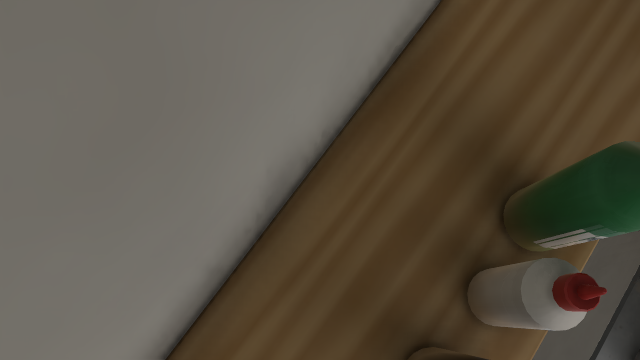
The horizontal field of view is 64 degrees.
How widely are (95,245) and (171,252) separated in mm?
82

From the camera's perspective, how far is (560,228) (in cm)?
39.5

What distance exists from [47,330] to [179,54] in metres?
0.096

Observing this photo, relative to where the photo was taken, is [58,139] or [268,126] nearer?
[58,139]

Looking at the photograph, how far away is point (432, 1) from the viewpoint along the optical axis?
1.608 ft

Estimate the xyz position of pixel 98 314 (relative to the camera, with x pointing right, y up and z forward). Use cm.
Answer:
(-8.1, -4.9, 18.8)

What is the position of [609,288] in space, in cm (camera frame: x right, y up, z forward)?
(97.6, -36.6, 173.0)

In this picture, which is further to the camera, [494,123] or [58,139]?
[494,123]

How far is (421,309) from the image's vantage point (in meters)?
0.452

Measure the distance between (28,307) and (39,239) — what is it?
2.9cm

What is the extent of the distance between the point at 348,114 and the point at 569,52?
0.247 metres

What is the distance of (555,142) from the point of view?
1.650 feet

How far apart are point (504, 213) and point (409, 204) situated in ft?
0.289

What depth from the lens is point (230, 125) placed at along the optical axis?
18.2cm

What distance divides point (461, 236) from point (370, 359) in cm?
13.8

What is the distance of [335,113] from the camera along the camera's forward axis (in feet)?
1.303

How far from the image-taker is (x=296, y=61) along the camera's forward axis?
20.5 centimetres

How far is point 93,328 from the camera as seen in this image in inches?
7.64

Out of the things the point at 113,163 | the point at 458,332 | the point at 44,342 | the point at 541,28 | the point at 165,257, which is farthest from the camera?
the point at 541,28

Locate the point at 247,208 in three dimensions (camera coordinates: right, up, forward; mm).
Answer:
(-46, -18, 323)

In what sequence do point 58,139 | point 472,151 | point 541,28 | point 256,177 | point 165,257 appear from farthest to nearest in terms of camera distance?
point 541,28, point 472,151, point 256,177, point 165,257, point 58,139

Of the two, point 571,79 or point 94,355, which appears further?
point 571,79

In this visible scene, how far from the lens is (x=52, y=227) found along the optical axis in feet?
0.378
